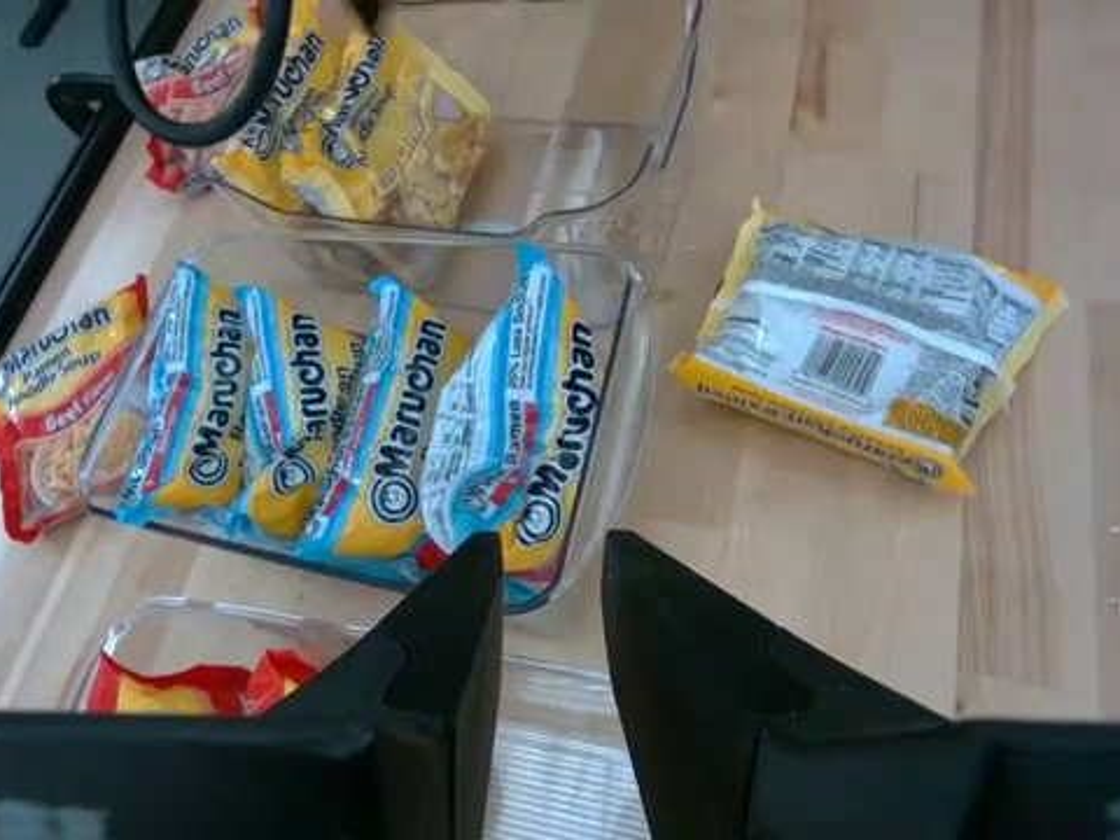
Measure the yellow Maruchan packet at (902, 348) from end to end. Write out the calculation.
Real size ≈ 13.3 cm
Edges: (725, 280), (1012, 391)
Apparent size = √((1012 - 725)² + (391 - 280)²) = 308 px
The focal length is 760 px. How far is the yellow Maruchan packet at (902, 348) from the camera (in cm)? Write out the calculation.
Distance from the camera = focal length × real size / apparent size = 760 × 13.3 / 308 = 32.8 cm
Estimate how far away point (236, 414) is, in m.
0.36
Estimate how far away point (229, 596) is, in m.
0.42
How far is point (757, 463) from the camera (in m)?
0.36
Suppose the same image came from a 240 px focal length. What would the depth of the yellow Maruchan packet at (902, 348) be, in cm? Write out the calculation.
Distance from the camera = focal length × real size / apparent size = 240 × 13.3 / 308 = 10.4 cm
